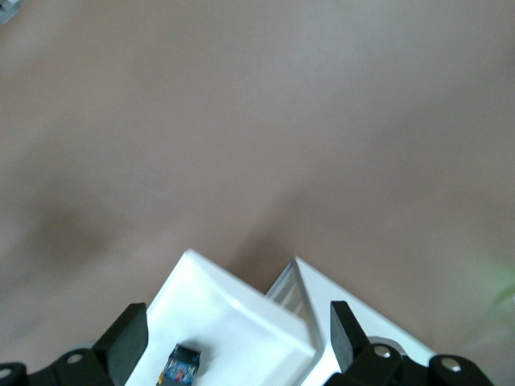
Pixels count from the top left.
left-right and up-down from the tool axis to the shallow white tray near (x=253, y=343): 0 inches to the right and 6 inches down
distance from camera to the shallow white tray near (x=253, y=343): 15 inches
